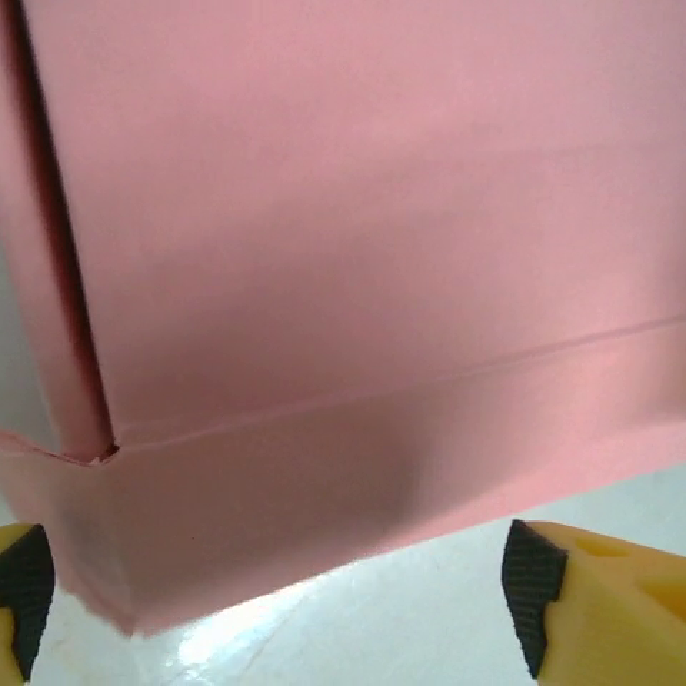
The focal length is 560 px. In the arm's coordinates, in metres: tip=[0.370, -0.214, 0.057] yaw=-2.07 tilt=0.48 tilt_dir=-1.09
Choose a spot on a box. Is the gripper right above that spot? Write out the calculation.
Box: at (382, 257)
Spot straight below the gripper: (273, 543)
Error right in the image ≈ 0.016 m
Error up in the image ≈ 0.048 m
Image right, in the arm's axes = (cos(yaw), sin(yaw)) = (cos(-2.07), sin(-2.07)) = (-0.479, -0.878)
Image up, in the arm's axes = (-sin(yaw), cos(yaw)) = (0.878, -0.479)
Move = error right · image right + error up · image up = 0.016 · (-0.479, -0.878) + 0.048 · (0.878, -0.479) = (0.034, -0.037) m
New position = tip + move = (0.370, -0.214) + (0.034, -0.037) = (0.404, -0.251) m
Length of the move = √(0.034² + (-0.037)²) = 0.050 m
Lined up (within 0.02 m)? 0.050 ≥ 0.02, so no
